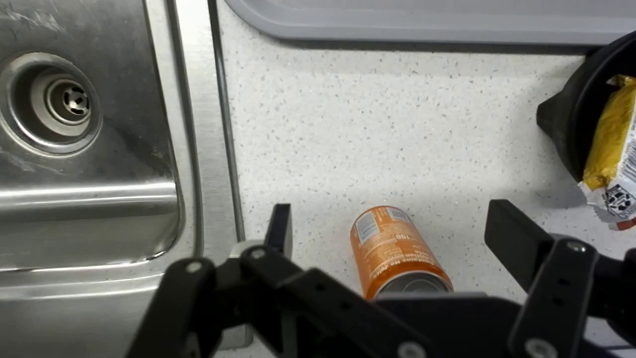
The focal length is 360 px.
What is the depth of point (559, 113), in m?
0.250
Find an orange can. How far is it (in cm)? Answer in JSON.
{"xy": [396, 261], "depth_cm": 23.1}
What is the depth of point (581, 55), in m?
0.282
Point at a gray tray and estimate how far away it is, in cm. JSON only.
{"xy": [586, 23], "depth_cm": 26.6}
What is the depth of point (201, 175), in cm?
29.5
